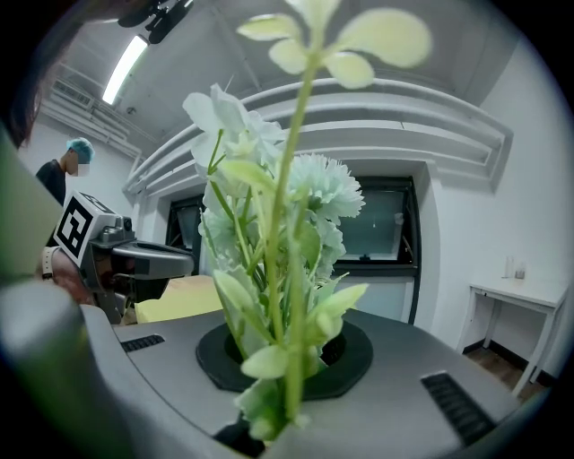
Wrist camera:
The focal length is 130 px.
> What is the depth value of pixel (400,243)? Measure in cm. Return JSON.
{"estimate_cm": 116.6}
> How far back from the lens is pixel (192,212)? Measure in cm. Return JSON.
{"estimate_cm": 179.1}
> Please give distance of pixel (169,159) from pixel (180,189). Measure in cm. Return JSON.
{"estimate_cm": 44.5}
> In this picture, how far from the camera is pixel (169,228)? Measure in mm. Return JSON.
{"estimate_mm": 1813}
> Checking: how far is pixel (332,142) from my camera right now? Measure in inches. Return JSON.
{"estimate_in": 39.5}
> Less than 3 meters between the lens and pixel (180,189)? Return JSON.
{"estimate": true}
